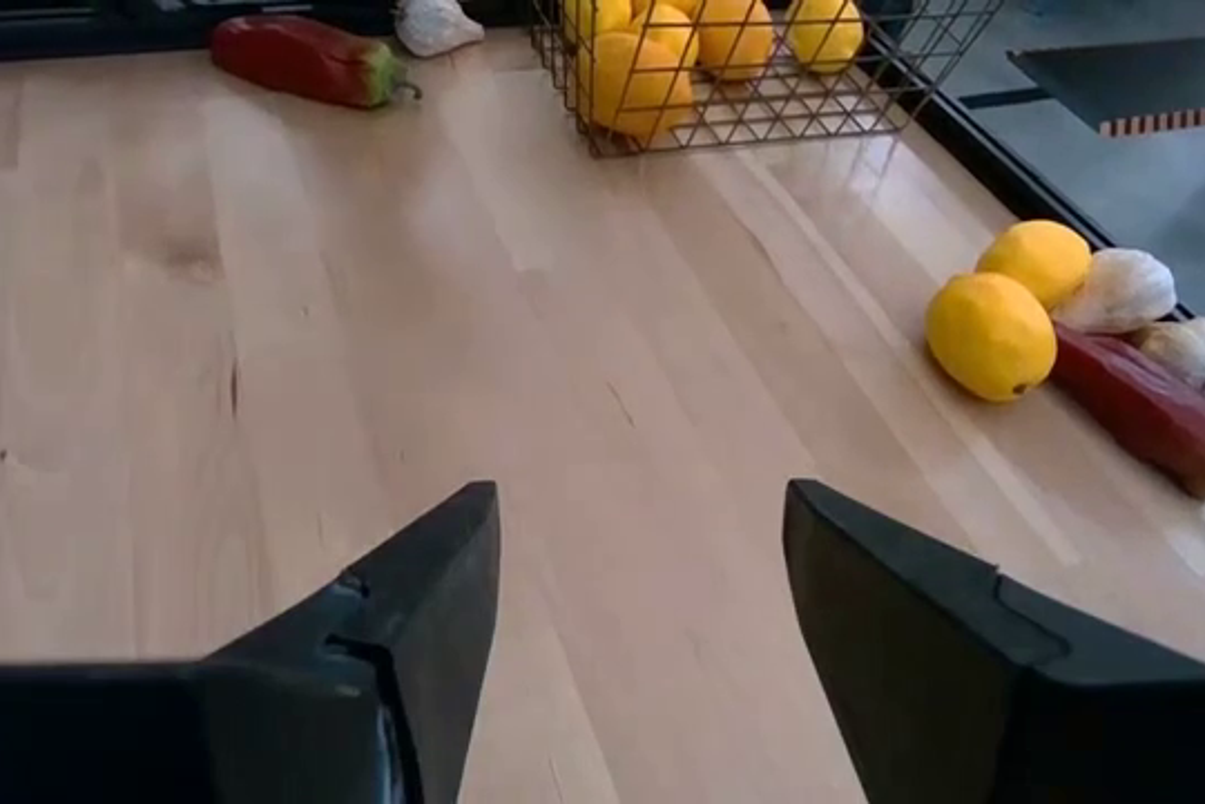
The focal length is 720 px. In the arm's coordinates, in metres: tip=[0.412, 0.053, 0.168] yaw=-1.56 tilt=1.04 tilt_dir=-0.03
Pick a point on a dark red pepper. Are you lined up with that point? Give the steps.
Dark red pepper: at (1161, 414)
Going straight down, the gripper lands at: (553, 772)
Gap right in the image ~ 0.287 m
Gap up in the image ~ 0.157 m
Image right, in the arm's axes = (cos(yaw), sin(yaw)) = (cos(-1.56), sin(-1.56)) = (0.011, -1.000)
Image up, in the arm's axes = (-sin(yaw), cos(yaw)) = (1.000, 0.011)
Move = gap right * image right + gap up * image up = 0.287 * (0.011, -1.000) + 0.157 * (1.000, 0.011) = (0.160, -0.285) m
New position = tip + move = (0.412, 0.053) + (0.160, -0.285) = (0.572, -0.232) m
Distance to move = sqrt(0.160**2 + (-0.285)**2) = 0.327 m
Lined up (within 0.02 m)? 0.327 >= 0.02, so no
